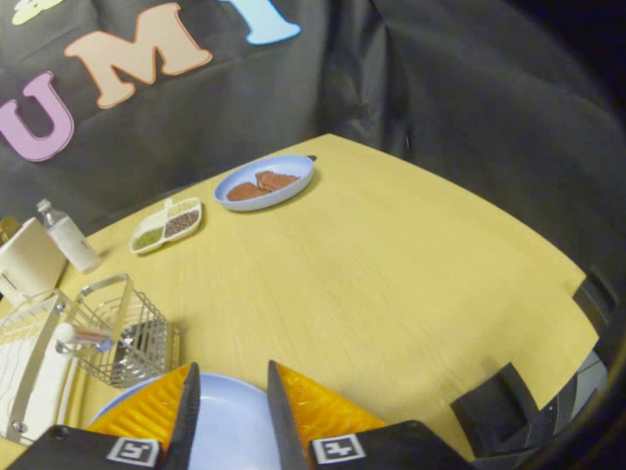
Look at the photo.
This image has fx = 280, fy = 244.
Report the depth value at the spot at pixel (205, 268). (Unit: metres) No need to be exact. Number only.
0.39
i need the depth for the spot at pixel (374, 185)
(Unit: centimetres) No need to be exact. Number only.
47
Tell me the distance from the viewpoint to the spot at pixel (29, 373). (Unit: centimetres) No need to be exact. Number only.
13
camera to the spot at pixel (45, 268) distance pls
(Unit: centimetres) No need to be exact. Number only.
41
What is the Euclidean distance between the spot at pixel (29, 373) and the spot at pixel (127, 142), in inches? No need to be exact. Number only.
29
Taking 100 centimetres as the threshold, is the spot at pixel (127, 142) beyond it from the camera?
No
